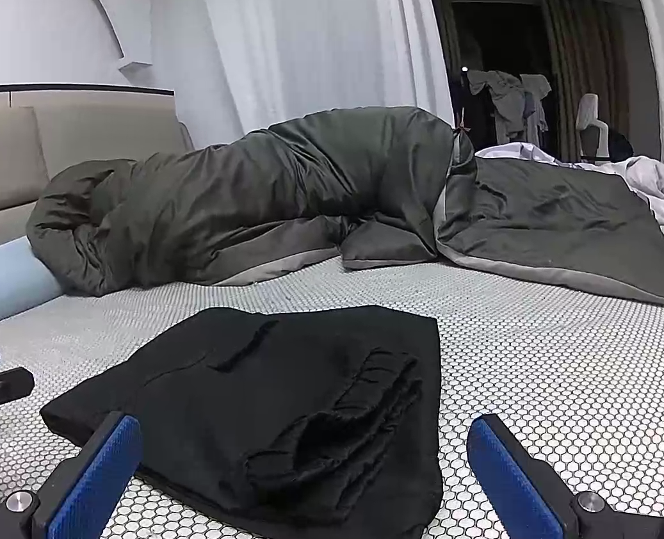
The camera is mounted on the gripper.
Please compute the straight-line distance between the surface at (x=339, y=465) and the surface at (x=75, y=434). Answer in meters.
0.221 meters
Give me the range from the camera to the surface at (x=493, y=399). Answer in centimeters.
28.8 centimeters
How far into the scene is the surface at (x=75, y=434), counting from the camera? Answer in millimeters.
251 millimeters
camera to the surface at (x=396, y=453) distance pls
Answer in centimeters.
22.2 centimeters
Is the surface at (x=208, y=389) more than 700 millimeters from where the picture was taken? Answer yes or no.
no
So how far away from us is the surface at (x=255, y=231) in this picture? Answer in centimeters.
81.2 centimeters
